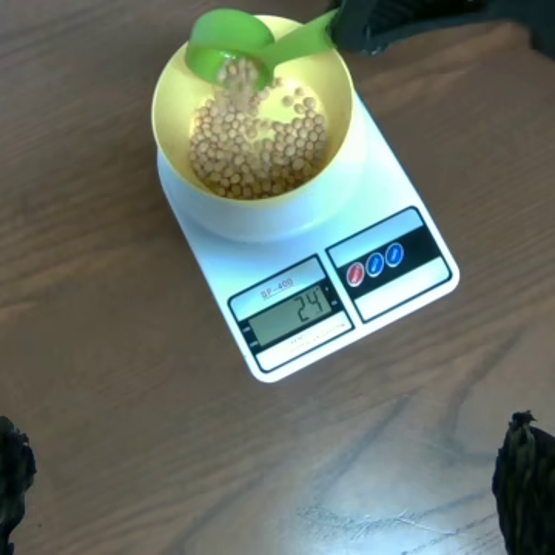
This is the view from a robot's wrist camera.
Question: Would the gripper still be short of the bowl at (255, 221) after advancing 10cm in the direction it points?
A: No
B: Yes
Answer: B

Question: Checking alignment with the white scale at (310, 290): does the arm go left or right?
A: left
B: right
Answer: B

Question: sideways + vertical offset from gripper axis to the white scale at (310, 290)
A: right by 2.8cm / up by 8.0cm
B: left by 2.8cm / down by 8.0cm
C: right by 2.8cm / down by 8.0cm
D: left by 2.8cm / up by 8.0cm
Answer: C

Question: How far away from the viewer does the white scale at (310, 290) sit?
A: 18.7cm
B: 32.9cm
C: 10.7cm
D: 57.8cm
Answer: B

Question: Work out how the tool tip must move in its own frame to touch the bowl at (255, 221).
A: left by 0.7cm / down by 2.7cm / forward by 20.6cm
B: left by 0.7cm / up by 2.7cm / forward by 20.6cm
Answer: A

